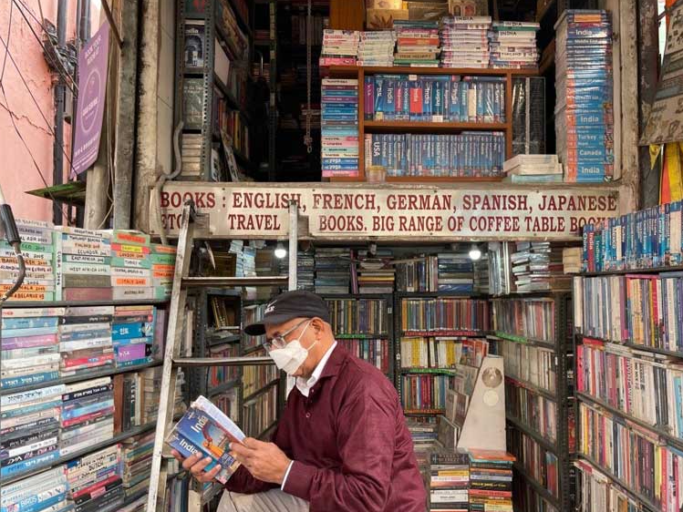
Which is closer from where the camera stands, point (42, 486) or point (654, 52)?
point (42, 486)

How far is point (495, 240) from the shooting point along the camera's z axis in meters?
3.01

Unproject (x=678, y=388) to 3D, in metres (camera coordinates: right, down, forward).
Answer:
(1.18, 0.46, 1.94)

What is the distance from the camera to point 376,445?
146 cm

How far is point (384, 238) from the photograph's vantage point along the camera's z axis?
2.97 metres

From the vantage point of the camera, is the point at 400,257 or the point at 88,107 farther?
the point at 400,257

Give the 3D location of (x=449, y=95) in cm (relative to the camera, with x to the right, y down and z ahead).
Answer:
(74, -110, 382)

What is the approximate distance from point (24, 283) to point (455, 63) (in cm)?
297

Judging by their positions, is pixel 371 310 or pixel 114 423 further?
pixel 371 310

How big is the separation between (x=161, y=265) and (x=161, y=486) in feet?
3.31

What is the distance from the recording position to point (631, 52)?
9.92ft

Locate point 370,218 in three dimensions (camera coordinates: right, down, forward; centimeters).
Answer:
(16, -20, 298)

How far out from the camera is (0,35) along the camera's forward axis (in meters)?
4.86

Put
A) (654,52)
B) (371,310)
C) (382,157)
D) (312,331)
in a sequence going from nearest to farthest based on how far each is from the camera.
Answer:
(312,331), (654,52), (382,157), (371,310)

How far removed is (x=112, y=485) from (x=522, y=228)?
2.30 meters

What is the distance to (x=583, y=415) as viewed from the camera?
280 centimetres

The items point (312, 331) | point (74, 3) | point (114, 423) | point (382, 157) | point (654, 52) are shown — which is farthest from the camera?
point (74, 3)

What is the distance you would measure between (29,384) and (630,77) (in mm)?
3168

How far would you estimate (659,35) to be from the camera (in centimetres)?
303

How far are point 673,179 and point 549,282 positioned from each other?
2.78 ft

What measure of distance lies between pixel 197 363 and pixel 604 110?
2.55m

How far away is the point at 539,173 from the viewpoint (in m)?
3.17

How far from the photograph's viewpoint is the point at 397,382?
486 centimetres
